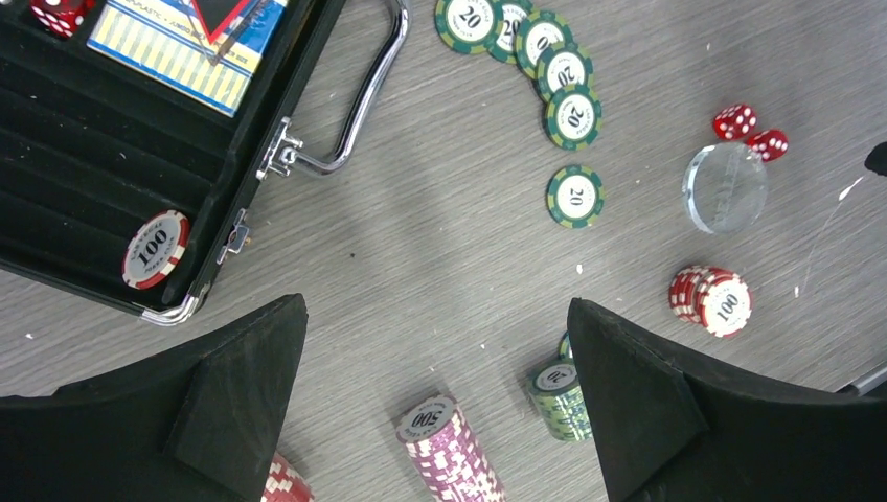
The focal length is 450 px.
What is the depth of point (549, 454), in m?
0.304
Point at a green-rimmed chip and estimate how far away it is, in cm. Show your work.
Pixel: (475, 23)
Edge pixels: (436, 27), (501, 27)
Span in pixels = 501 - 436 = 65 px
True span: about 3.8 cm
Depth = focal length * true span / span in pixels = 450 * 3.8 / 65 = 26.3 cm
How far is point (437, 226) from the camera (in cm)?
27.0
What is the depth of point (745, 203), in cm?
31.4
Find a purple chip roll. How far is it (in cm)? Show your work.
Pixel: (435, 434)
Edge pixels: (421, 476), (478, 443)
Span in pixels = sqrt((478 - 421)^2 + (476 - 443)^2) = 66 px
True span: about 3.6 cm
Depth = focal length * true span / span in pixels = 450 * 3.6 / 66 = 24.5 cm
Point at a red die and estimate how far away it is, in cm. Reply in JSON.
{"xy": [734, 122], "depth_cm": 29.4}
